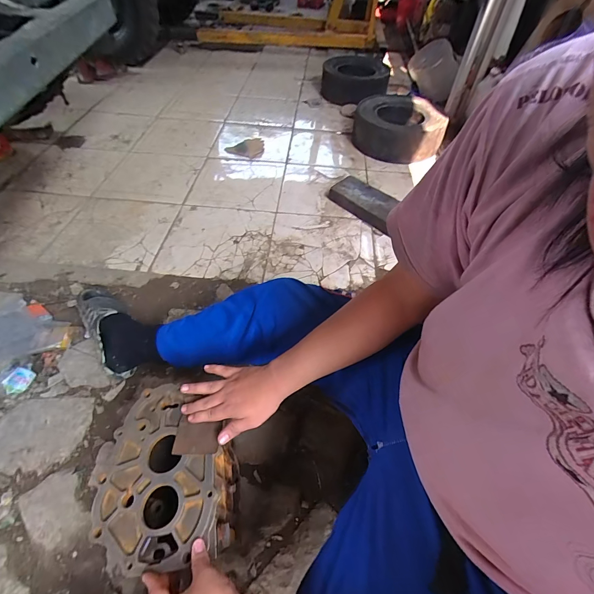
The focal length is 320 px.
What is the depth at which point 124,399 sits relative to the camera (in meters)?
0.841

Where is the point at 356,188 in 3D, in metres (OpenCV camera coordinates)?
(0.259, -0.472, 1.388)

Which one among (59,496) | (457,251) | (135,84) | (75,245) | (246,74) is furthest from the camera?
(246,74)

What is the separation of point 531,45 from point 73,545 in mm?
2370

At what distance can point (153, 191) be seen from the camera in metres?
1.380

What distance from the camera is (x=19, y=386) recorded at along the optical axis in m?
0.815

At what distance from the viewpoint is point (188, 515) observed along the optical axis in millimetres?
491

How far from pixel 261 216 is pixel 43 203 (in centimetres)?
86.4

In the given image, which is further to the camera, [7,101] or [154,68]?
[154,68]

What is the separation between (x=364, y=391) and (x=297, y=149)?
60.68 inches

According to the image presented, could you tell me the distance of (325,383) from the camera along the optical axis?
1.906 ft

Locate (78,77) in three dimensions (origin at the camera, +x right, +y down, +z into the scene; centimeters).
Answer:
(-129.0, -129.7, 188.5)

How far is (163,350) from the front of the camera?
758mm

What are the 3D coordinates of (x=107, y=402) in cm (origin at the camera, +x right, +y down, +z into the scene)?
(-49.6, 27.6, 83.7)

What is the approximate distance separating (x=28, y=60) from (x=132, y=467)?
39.15 inches

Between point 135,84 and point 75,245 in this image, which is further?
point 135,84

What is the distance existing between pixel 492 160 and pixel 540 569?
1.030ft

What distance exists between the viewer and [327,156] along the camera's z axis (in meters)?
1.724

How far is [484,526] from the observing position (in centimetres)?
29.6

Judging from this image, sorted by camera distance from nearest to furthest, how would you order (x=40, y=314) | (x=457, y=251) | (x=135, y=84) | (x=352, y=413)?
(x=457, y=251) < (x=352, y=413) < (x=40, y=314) < (x=135, y=84)

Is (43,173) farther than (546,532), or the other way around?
(43,173)

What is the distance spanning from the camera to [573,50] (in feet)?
0.717

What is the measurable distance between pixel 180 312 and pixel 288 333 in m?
0.460
